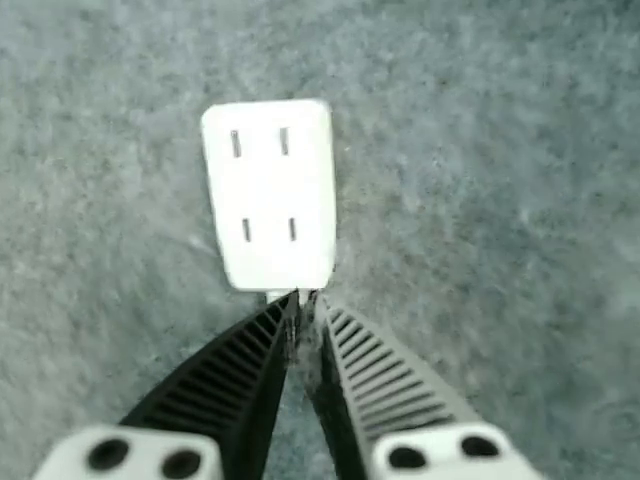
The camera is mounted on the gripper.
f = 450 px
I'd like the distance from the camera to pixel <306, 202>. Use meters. 0.125 m.
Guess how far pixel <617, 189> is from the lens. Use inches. 4.6 in.
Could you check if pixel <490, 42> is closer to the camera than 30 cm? Yes.
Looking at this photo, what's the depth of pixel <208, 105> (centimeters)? 12.8 cm.
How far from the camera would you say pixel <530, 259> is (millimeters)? 125 mm.
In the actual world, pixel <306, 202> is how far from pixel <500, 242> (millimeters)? 55 mm.
